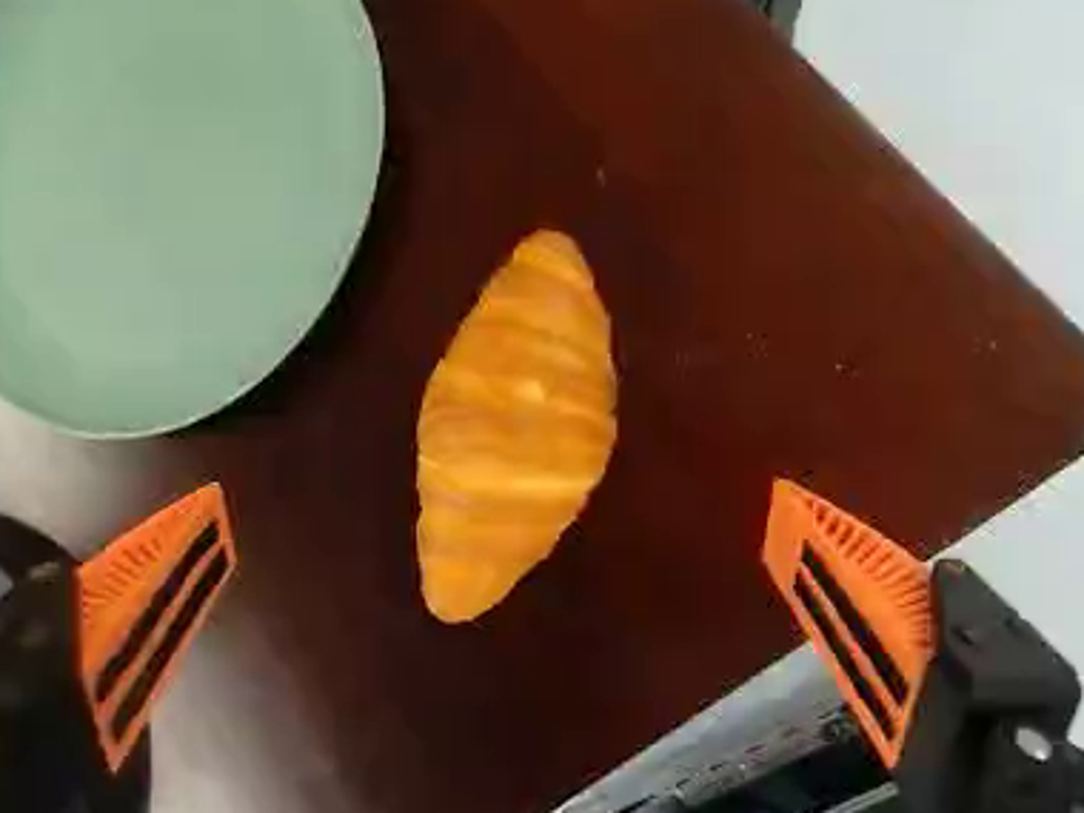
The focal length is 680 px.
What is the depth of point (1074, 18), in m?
0.875
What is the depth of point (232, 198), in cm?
30.5
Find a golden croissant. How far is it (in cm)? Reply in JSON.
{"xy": [517, 426], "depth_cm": 22.2}
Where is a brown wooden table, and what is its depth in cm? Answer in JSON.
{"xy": [811, 292], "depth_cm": 24.2}
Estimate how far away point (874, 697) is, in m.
0.132
